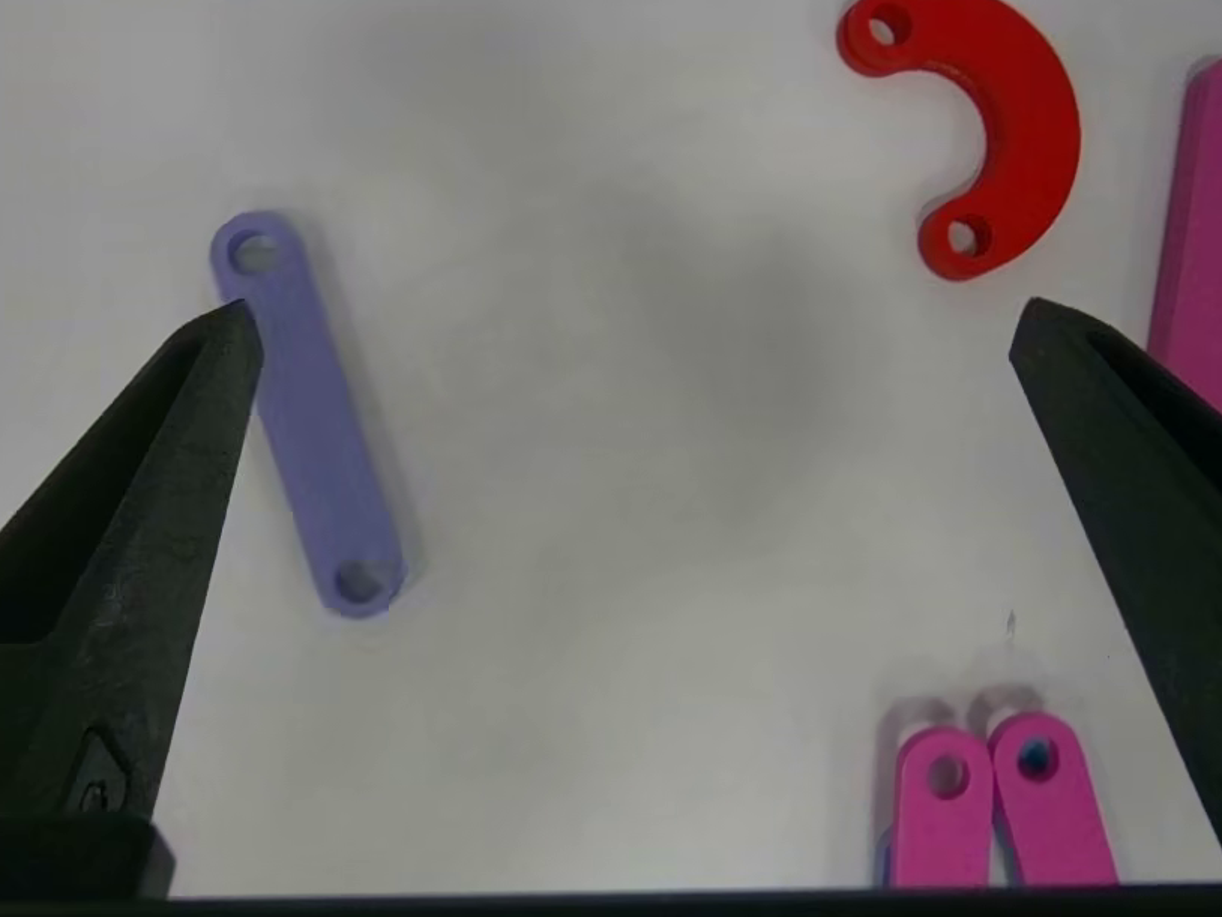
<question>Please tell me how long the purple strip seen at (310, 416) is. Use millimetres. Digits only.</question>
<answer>88</answer>
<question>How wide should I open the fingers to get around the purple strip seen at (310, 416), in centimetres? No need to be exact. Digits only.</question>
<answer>2</answer>
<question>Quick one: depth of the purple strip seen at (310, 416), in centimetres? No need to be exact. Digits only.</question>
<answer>20</answer>
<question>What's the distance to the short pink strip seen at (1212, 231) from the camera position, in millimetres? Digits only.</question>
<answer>218</answer>
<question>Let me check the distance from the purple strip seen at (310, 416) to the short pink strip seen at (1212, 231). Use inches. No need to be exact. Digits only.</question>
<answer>8</answer>
